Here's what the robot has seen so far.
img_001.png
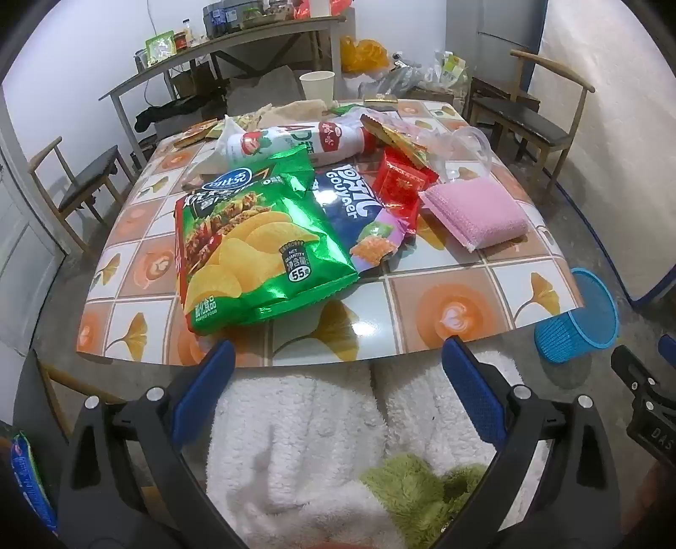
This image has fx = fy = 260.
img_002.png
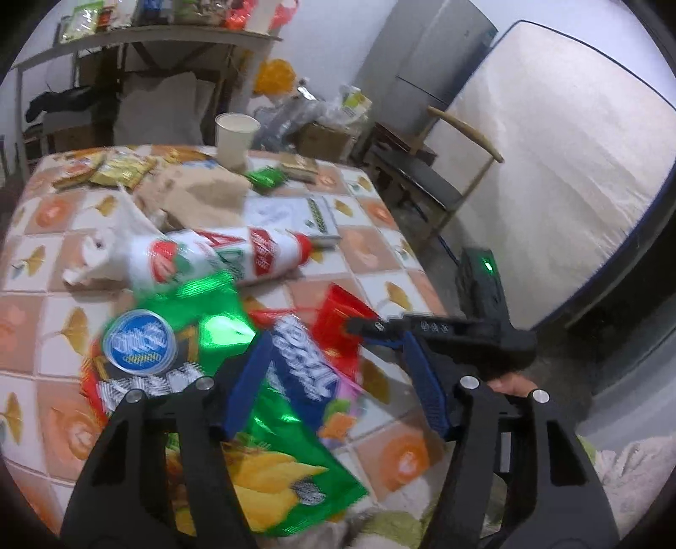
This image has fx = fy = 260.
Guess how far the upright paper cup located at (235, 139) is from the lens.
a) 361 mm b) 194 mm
a) 361 mm
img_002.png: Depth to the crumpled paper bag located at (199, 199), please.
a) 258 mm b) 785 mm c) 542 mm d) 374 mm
a) 258 mm
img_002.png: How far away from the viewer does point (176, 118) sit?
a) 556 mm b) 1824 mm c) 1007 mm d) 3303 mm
c) 1007 mm
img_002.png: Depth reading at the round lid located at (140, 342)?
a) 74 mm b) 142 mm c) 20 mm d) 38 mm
b) 142 mm
